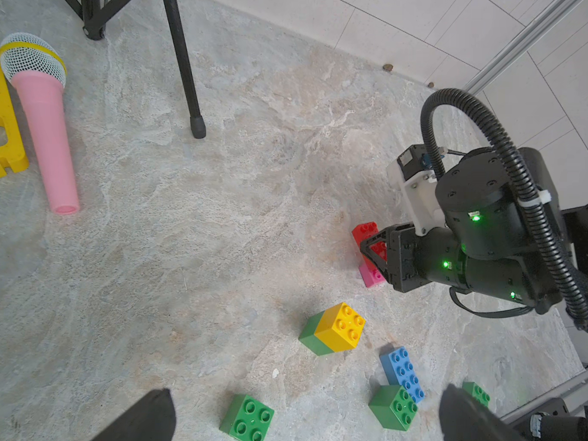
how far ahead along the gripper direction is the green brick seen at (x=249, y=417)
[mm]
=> 94 mm.
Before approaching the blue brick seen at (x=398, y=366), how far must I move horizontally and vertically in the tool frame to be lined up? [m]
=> 0.113 m right / 0.210 m down.
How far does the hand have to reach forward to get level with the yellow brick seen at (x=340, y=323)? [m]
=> 0.153 m.
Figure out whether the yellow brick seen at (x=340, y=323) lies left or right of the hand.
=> Right.
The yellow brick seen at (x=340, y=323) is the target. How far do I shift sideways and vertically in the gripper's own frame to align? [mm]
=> 33 mm right / 111 mm down.
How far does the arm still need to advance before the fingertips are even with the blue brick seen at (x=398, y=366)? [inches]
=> 7.4 in.
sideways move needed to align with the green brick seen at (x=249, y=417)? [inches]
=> 2.0 in left.
